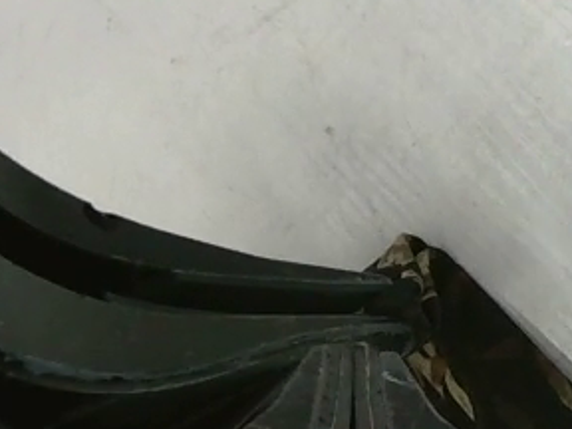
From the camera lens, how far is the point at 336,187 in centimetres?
26.4

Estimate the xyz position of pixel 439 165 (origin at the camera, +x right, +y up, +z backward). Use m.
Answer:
(0.048, 0.015, -0.243)

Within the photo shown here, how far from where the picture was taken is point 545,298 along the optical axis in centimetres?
22.5

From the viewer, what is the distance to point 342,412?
0.355 ft

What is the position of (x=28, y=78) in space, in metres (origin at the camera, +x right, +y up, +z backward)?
(-0.111, 0.059, -0.351)

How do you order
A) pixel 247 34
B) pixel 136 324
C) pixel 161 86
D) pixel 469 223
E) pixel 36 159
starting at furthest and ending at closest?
pixel 36 159 → pixel 161 86 → pixel 247 34 → pixel 469 223 → pixel 136 324

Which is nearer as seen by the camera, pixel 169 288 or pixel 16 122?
pixel 169 288

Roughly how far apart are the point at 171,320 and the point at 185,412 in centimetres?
1.7

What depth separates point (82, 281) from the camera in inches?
5.89

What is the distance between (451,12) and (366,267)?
0.086 metres

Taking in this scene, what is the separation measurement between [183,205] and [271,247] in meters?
0.043

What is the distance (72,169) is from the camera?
1.106 feet

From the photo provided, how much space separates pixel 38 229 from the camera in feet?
0.466

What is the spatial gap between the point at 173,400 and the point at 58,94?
0.227 meters

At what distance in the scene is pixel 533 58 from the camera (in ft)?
0.738

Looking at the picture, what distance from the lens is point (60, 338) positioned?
12.7cm

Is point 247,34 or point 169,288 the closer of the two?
point 169,288

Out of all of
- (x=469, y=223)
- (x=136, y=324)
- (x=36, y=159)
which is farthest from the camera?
(x=36, y=159)

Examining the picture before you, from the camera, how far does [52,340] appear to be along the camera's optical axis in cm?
12.4

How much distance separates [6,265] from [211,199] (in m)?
0.170

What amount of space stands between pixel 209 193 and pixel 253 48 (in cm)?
5.6

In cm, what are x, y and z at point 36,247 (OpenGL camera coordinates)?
(-4.4, -0.6, -14.2)

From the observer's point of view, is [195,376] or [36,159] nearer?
[195,376]
